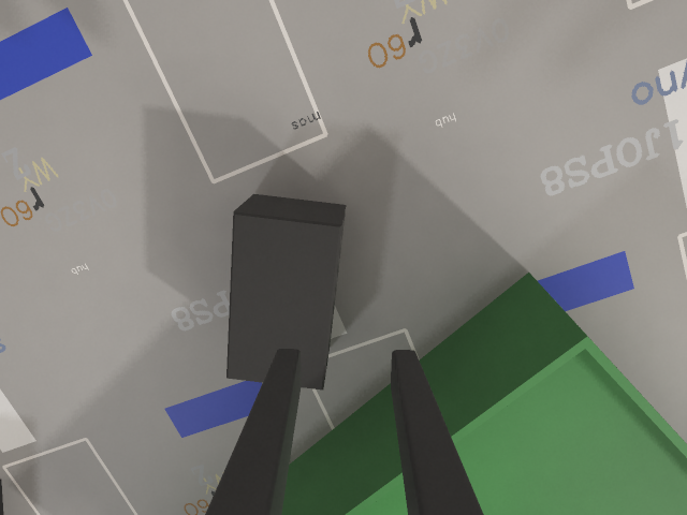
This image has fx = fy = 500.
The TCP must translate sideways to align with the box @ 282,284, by two centimetres left.
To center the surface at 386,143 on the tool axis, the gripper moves two centimetres right and five centimetres up.
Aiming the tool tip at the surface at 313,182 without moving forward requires one centimetre left and three centimetres up.
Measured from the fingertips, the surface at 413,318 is nine centimetres away.
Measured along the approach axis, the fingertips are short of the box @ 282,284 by five centimetres.
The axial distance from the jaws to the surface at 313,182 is nine centimetres.
